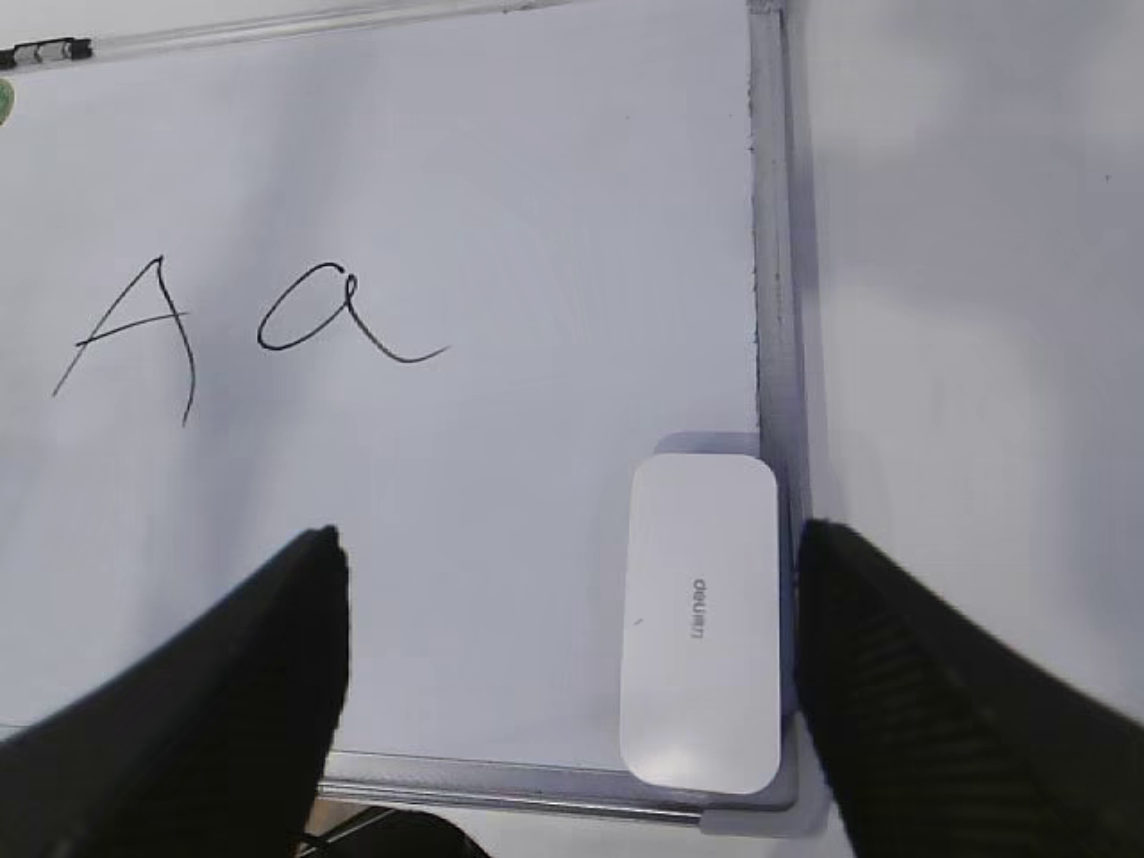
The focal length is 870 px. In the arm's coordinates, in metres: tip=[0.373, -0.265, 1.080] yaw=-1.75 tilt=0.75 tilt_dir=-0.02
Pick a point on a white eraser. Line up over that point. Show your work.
White eraser: at (703, 617)
Going straight down, the gripper lands at: (649, 643)
Error right in the image ≈ 0.022 m
Error up in the image ≈ 0.009 m
Image right, in the arm's axes = (cos(yaw), sin(yaw)) = (cos(-1.75), sin(-1.75)) = (-0.178, -0.984)
Image up, in the arm's axes = (-sin(yaw), cos(yaw)) = (0.984, -0.178)
Move = error right · image right + error up · image up = 0.022 · (-0.178, -0.984) + 0.009 · (0.984, -0.178) = (0.005, -0.023) m
Goal = tip + move = (0.373, -0.265) + (0.005, -0.023) = (0.378, -0.288) m
Distance to move = √(0.005² + (-0.023)²) = 0.024 m
Lined up already (within 0.02 m)? 0.024 ≥ 0.02, so no
